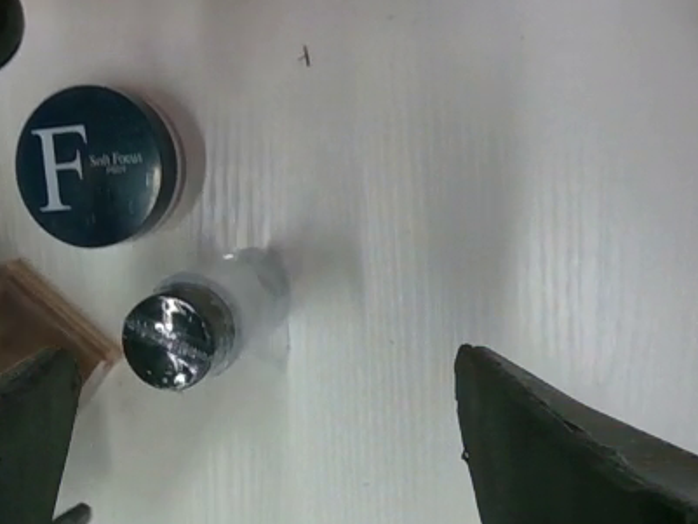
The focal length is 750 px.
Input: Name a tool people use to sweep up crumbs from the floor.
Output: A broom
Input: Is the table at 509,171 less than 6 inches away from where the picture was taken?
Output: No.
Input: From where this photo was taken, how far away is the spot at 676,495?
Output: 3.1 inches.
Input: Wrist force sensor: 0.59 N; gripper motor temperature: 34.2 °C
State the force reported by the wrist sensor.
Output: 0.59 N
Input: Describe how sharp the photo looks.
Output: Slightly soft and grainy
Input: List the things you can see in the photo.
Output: A round dark container with a letter on its lid, a clear bottle with a shiny dark cap, part of a brown wooden object, and dark gripper fingers on a pale surface.
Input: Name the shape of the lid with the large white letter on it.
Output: Round
